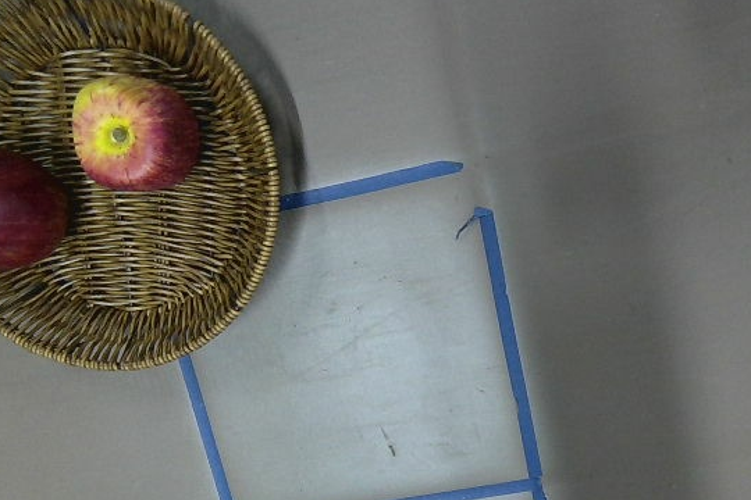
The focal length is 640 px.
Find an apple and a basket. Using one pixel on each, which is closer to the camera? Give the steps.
Apple: at (135, 131), depth ≈ 37.4 cm
Basket: at (235, 259), depth ≈ 44.5 cm
Depths: 37.4 < 44.5
Closer to the camera: apple
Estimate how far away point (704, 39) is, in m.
0.400
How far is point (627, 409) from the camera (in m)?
0.457
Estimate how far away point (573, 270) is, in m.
0.439
